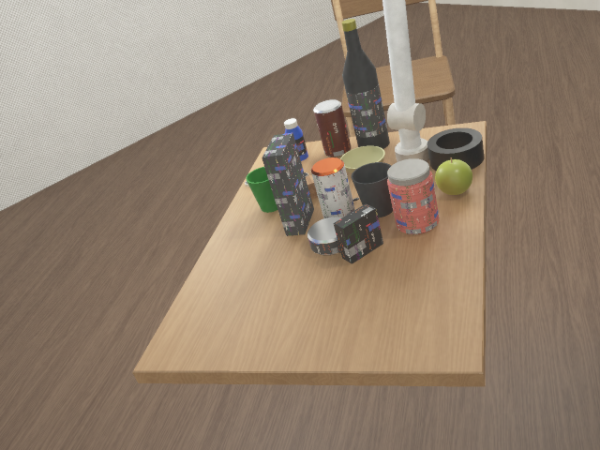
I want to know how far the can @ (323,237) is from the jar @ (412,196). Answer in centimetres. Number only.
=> 18.1
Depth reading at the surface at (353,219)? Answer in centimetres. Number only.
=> 114.3
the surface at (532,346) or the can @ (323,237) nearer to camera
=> can @ (323,237)
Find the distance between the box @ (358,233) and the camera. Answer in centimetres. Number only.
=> 115.4
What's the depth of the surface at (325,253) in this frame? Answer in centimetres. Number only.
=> 120.5
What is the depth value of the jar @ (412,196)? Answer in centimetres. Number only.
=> 114.6
